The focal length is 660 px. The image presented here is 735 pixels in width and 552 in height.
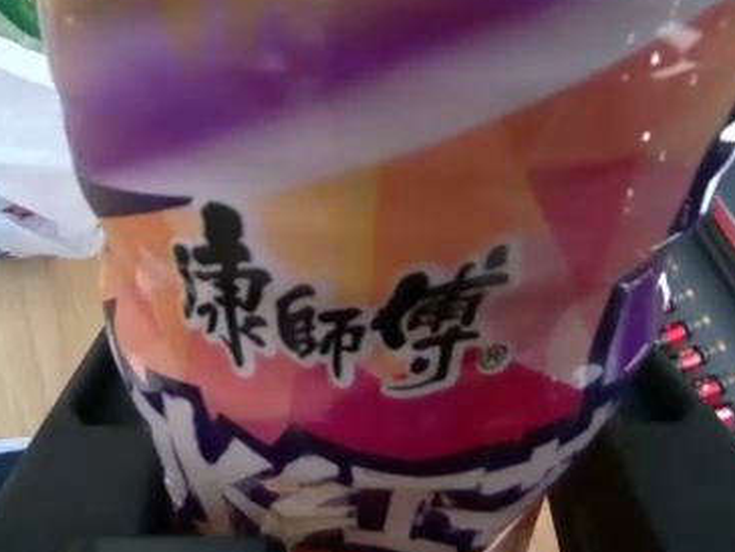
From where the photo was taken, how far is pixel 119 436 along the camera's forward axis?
78 millimetres

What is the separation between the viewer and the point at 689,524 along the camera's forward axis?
73 millimetres

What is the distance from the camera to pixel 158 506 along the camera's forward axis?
0.07 m

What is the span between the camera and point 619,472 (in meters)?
0.08

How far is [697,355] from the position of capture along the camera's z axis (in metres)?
1.79

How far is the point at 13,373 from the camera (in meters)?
0.21

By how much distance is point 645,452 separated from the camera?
80mm
